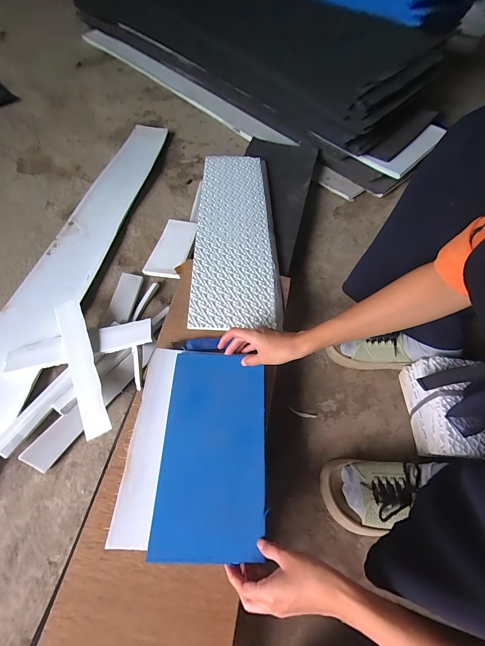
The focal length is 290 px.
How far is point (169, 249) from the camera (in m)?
0.690
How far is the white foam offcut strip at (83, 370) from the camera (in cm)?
53.1
